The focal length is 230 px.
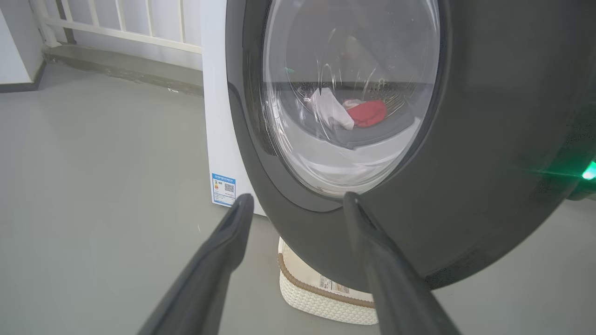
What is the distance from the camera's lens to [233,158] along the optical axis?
1.840ft

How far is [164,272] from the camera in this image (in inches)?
20.04

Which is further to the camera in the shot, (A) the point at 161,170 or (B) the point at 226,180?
(A) the point at 161,170

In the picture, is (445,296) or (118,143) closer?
(445,296)

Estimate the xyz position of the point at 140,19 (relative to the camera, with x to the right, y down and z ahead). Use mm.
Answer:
(-736, -679, 1028)

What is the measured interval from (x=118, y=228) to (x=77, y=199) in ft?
0.59

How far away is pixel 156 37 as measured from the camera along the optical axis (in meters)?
1.05

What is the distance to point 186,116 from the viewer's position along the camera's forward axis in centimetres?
105.4

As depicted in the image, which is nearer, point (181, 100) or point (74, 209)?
point (74, 209)

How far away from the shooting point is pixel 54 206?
591 mm

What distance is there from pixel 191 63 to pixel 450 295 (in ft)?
4.59

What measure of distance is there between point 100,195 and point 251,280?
0.52m

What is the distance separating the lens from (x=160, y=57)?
1158 millimetres

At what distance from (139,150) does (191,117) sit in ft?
0.98

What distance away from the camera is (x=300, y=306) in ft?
1.44

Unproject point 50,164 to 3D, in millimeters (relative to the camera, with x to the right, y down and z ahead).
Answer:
(-811, 5, 707)

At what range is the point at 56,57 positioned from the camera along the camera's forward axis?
111.5 centimetres

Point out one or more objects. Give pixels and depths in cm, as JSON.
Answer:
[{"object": "white railing", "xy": [126, 33], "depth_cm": 104.6}, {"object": "blue label", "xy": [223, 190], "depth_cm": 63.3}]
